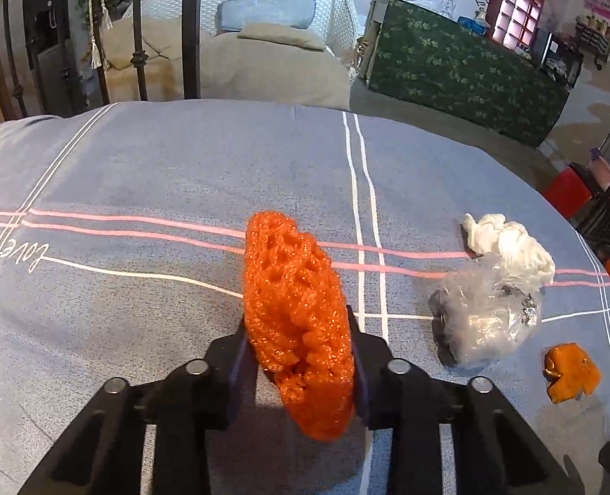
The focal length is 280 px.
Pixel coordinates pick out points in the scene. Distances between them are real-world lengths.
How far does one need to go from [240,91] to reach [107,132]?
31.02 inches

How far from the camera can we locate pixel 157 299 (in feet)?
0.425

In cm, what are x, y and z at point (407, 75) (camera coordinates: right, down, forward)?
(69.8, -116.0, 156.3)

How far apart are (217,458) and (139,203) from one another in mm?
161

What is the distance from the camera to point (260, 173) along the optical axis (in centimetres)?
20.9

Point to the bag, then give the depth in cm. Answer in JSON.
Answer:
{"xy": [487, 311], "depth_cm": 12.1}

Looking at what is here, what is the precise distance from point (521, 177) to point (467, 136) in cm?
44.9

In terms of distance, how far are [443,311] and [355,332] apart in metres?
0.075

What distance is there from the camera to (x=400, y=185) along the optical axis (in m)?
0.229

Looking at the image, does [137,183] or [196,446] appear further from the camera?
[137,183]

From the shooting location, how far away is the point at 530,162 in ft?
5.177

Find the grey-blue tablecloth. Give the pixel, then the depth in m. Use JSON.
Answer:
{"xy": [138, 192], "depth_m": 0.174}

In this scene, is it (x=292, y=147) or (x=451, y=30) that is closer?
(x=292, y=147)

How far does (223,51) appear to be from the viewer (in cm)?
84.8

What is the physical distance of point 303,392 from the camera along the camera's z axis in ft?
0.276

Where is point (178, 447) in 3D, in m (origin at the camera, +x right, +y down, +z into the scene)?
(-0.027, 0.044, 0.046)

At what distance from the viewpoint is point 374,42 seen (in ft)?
4.882

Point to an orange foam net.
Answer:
[298, 320]

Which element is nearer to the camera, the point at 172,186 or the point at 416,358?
the point at 416,358

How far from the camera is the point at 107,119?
0.788 ft
